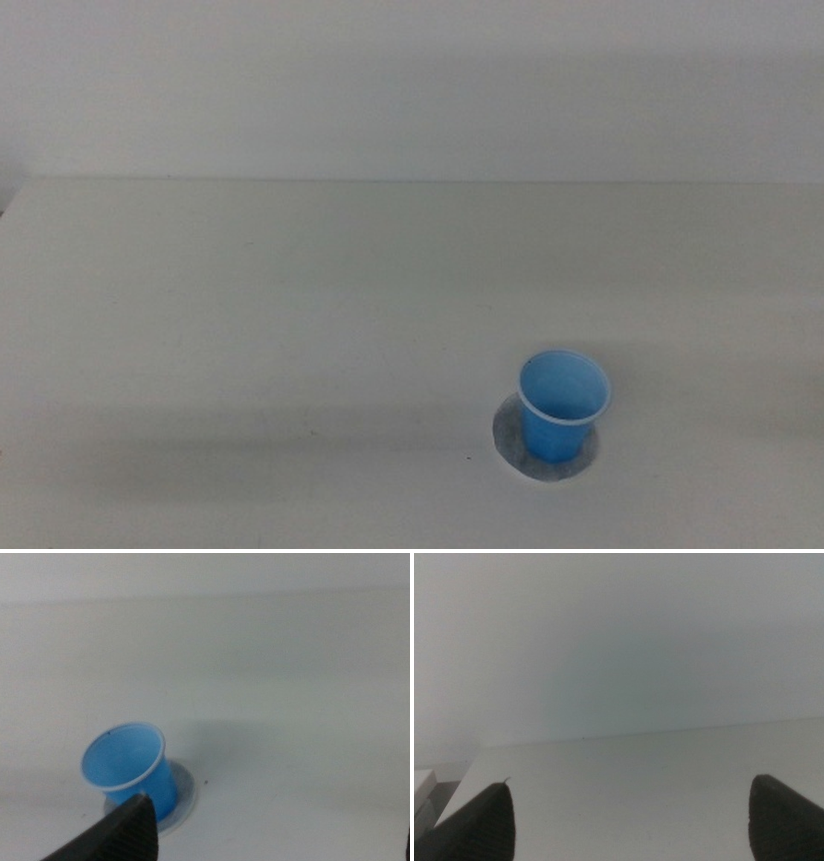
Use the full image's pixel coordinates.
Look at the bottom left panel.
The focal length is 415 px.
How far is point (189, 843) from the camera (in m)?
0.362
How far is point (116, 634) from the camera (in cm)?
62.4
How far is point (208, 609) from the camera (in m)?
0.634
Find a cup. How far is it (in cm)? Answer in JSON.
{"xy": [128, 763], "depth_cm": 37.7}
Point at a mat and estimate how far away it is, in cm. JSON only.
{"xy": [185, 793], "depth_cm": 39.7}
